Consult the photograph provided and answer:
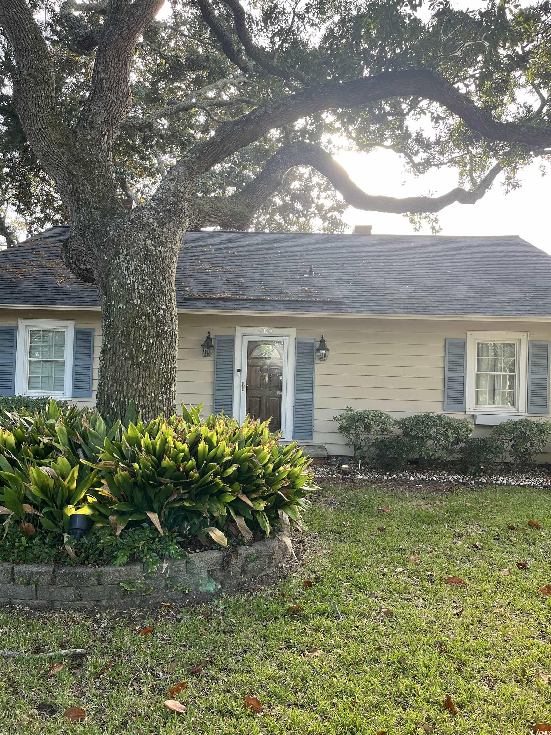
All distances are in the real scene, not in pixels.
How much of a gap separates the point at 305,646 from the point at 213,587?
2.82 feet

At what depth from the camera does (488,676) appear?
2.36 metres

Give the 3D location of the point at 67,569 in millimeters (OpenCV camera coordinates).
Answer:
(-1359, 1322, 2998)

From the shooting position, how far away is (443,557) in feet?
12.9

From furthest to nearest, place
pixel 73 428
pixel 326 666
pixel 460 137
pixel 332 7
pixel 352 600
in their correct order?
pixel 460 137 → pixel 332 7 → pixel 73 428 → pixel 352 600 → pixel 326 666

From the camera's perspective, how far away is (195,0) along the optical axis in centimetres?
807

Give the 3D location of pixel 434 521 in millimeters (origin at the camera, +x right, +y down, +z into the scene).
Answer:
(1726, 1674, 4984)

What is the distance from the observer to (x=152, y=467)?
3275 millimetres

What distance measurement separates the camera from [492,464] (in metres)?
8.02

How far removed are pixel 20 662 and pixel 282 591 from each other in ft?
5.35

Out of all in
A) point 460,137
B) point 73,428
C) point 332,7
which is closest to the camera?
point 73,428

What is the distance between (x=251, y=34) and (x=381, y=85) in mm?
3235

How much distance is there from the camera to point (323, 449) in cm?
837

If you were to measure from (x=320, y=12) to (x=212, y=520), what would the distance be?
748 cm

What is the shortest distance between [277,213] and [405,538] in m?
19.3

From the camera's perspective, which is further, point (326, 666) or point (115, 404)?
point (115, 404)

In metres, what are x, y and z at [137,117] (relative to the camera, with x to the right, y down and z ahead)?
(-3.60, -6.55, 12.02)

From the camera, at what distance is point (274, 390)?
8.80 meters

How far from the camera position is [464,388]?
27.3 feet

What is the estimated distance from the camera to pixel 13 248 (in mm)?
10781

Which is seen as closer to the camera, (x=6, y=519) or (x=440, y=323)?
(x=6, y=519)

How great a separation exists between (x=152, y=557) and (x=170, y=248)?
128 inches

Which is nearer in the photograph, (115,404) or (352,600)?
(352,600)
